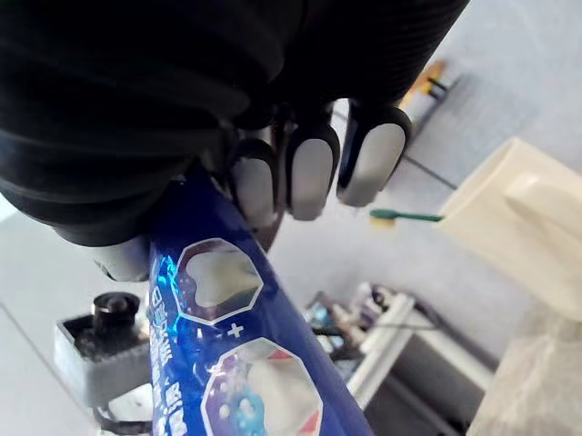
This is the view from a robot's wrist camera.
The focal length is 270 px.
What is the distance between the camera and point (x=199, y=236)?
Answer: Its depth is about 7.8 centimeters.
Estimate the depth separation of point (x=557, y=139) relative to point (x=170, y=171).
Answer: It's 33.7 centimeters deeper.
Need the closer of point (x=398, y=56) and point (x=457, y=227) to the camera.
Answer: That's point (x=398, y=56).
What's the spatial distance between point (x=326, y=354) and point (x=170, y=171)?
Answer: I get 6.0 centimeters.
